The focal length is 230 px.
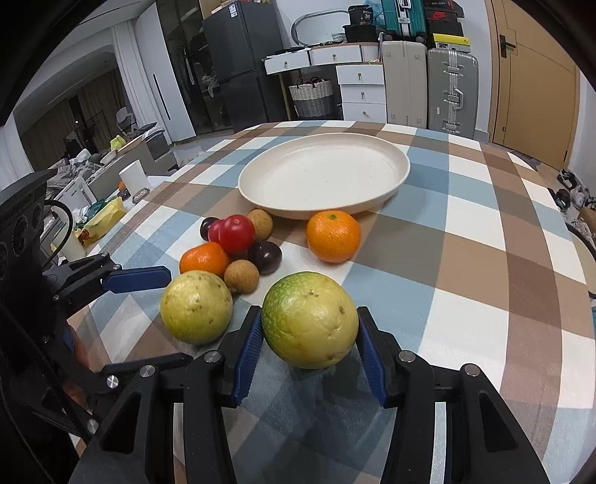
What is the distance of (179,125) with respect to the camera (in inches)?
87.04

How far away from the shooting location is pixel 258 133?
1.530ft

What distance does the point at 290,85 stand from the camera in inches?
62.54

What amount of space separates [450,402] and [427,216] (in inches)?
6.69

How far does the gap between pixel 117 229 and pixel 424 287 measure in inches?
18.61

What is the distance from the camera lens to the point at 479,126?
1271 mm

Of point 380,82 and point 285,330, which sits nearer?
point 285,330

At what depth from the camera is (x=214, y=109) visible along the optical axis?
1887 millimetres

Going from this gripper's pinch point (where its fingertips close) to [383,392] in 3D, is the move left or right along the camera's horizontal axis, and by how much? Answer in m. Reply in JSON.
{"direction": "right", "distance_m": 0.025}

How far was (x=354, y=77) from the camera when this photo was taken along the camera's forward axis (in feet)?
3.883

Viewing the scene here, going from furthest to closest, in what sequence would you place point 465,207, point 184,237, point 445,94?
point 445,94 > point 184,237 > point 465,207

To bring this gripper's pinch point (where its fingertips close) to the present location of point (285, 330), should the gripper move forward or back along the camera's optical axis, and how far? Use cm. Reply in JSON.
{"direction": "back", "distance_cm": 3.9}

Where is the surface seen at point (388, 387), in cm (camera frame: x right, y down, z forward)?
(2.8, 4.5, 6.7)

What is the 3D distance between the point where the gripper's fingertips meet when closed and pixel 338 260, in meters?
0.051

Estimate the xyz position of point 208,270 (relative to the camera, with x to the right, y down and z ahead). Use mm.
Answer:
(-73, 10, 154)

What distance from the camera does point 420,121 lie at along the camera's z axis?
122.0 cm

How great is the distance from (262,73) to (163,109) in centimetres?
169.8

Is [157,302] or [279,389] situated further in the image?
[157,302]

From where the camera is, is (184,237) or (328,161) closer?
(184,237)

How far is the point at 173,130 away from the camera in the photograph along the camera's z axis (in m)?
2.313

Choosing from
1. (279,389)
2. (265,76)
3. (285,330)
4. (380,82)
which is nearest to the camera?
(285,330)

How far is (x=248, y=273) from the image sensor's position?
0.507ft

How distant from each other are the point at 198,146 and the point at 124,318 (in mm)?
2617

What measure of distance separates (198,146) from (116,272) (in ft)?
8.554

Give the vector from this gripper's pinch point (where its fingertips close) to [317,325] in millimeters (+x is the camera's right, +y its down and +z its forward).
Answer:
(2, -9, -41)

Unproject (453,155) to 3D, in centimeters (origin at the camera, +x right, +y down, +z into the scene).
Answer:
(22.0, -15.7, 27.3)

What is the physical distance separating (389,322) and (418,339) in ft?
0.074
